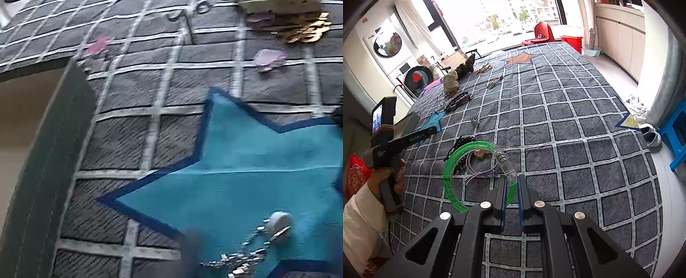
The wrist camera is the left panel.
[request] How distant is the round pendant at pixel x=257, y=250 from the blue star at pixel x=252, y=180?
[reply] Straight line: 3 centimeters.
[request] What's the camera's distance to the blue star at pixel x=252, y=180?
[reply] I'd estimate 14 centimeters.
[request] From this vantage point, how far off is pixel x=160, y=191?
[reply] Pixel x=160, y=191 sits about 15 centimeters away.
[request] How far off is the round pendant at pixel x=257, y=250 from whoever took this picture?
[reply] The camera is 12 centimeters from the round pendant at pixel x=257, y=250.
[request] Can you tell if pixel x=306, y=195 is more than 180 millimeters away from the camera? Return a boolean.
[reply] False
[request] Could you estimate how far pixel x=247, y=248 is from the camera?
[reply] 12 centimeters, roughly.
